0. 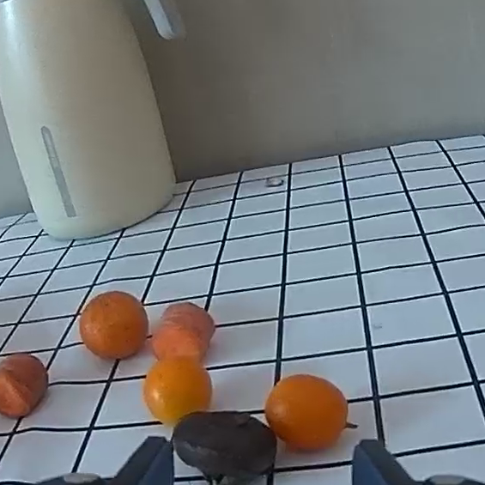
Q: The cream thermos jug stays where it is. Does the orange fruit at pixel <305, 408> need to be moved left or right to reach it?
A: left
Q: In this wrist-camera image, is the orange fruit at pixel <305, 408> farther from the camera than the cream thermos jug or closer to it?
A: closer
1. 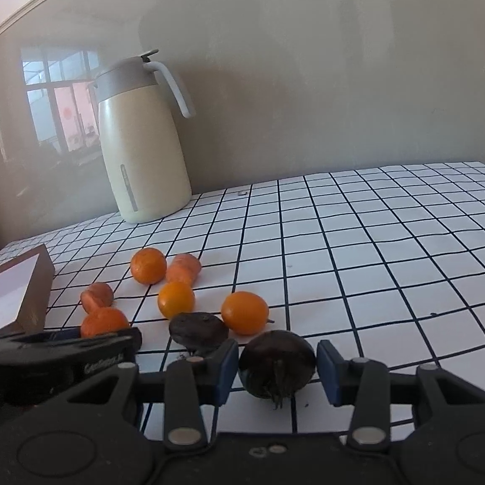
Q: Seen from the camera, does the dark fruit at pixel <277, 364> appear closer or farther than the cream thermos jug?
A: closer
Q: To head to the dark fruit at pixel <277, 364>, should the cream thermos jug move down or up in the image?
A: down
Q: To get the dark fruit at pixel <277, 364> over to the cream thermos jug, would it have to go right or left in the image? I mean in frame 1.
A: left
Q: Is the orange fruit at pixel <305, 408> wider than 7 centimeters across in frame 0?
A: no
